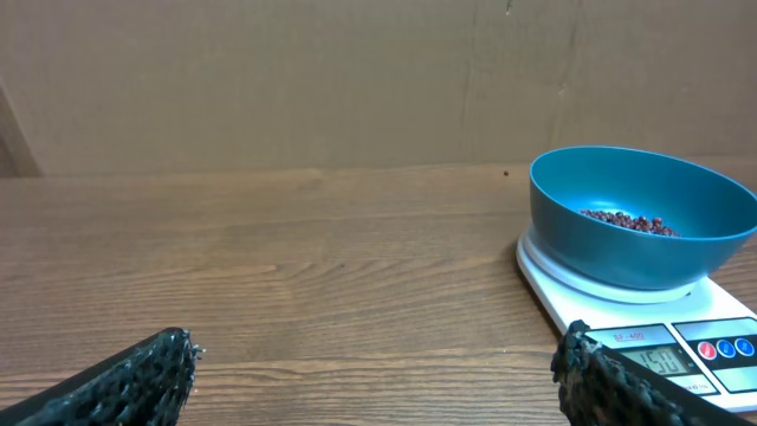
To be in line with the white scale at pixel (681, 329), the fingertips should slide 23 centimeters to the right.
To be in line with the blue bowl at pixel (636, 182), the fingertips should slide 26 centimeters to the right.
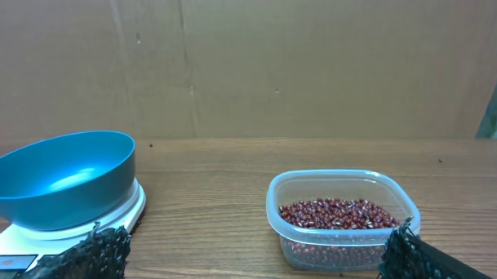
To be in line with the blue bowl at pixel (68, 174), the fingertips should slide 29 centimeters to the left.
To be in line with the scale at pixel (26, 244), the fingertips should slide 27 centimeters to the left.
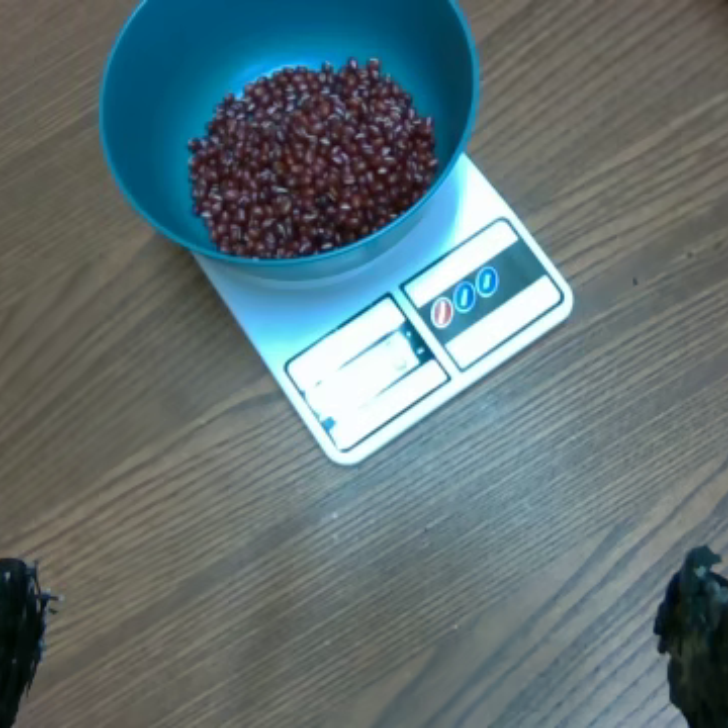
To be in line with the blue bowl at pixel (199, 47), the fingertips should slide 8 centimeters to the left.
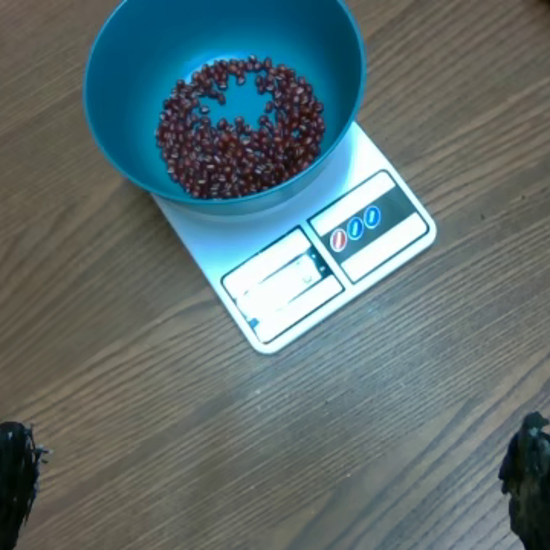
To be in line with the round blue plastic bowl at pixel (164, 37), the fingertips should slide 8 centimeters to the left.
